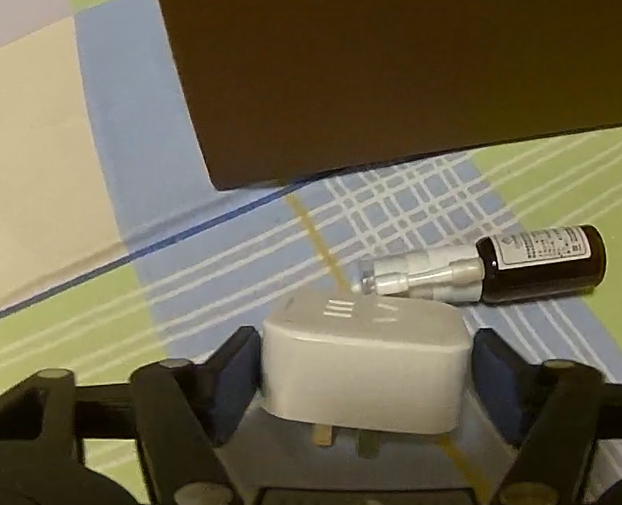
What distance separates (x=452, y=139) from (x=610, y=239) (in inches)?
3.15

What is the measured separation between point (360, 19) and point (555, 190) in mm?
119

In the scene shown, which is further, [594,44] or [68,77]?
[68,77]

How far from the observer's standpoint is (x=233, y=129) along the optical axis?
194mm

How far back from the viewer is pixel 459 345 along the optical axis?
5.26 inches

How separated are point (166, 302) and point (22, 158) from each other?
112 mm

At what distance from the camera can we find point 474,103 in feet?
0.671

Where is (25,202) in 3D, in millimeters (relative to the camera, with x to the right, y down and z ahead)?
(-131, -20, 229)

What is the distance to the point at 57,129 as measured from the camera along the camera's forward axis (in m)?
0.248

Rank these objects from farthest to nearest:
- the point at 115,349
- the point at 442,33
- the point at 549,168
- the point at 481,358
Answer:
1. the point at 549,168
2. the point at 115,349
3. the point at 442,33
4. the point at 481,358

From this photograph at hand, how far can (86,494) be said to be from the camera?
0.202 ft

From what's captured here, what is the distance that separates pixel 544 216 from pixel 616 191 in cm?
4.0

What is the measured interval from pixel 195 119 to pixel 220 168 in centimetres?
3.0

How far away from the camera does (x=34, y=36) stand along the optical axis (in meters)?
0.285

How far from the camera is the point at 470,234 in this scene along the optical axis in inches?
8.43

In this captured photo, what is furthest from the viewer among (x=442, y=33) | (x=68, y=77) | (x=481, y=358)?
(x=68, y=77)

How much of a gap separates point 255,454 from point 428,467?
57mm

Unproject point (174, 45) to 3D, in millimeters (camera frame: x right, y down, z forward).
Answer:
(-42, -61, 156)

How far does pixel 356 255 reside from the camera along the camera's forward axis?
0.696 feet

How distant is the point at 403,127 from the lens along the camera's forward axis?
0.691 ft

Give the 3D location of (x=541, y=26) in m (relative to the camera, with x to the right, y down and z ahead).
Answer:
(0.080, -0.079, 0.172)

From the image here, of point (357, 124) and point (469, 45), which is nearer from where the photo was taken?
point (469, 45)
